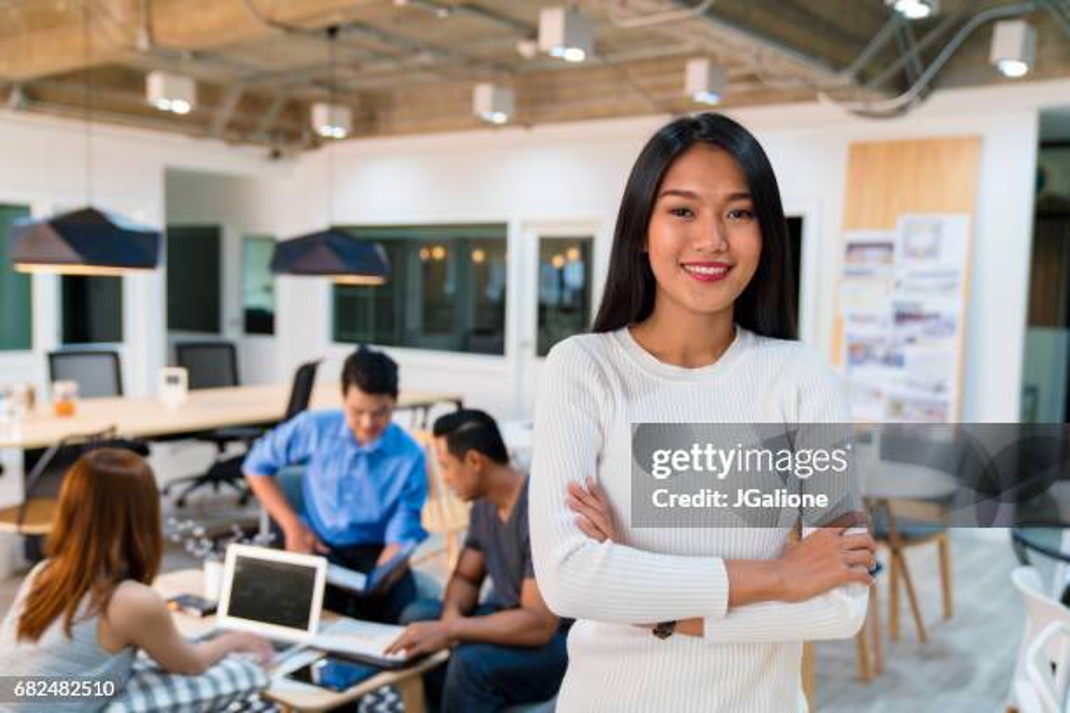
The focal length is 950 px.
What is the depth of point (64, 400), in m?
5.094
